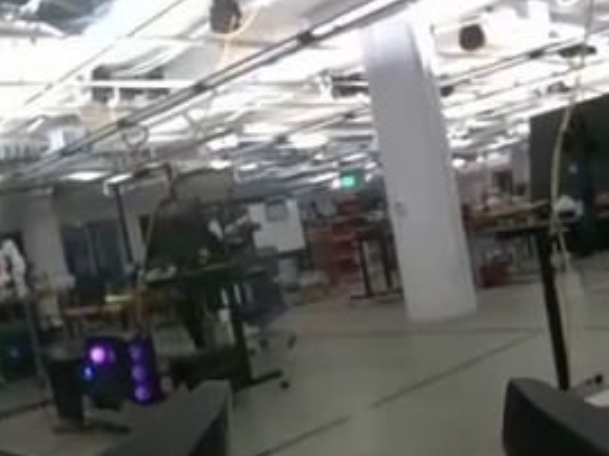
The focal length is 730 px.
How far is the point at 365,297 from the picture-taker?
571.6 centimetres

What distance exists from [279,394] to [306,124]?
2.109m

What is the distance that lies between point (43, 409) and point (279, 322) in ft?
5.890

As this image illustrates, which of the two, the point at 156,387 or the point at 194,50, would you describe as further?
the point at 194,50

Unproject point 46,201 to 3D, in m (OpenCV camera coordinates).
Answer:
(-1.785, -0.179, 5.034)

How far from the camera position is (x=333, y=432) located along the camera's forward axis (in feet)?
11.862

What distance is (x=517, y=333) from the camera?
4949 millimetres

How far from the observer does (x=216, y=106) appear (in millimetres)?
5395

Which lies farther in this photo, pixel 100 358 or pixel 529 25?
pixel 529 25

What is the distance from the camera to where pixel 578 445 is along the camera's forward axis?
83 mm

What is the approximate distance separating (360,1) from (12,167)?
2.620 m

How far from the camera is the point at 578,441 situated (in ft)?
0.273

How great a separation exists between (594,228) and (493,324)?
2.394 meters

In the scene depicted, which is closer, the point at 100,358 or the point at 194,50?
the point at 100,358

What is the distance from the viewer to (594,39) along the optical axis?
5.001m

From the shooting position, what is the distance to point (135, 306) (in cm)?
475.5

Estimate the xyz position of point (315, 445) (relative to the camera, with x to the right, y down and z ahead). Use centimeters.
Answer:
(5.3, 105.7, 346.1)

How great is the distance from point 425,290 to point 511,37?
1.866m

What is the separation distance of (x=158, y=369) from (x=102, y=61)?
2.199m

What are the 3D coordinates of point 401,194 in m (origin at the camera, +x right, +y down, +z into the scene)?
(0.686, -0.231, 5.239)

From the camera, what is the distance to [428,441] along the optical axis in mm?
3286
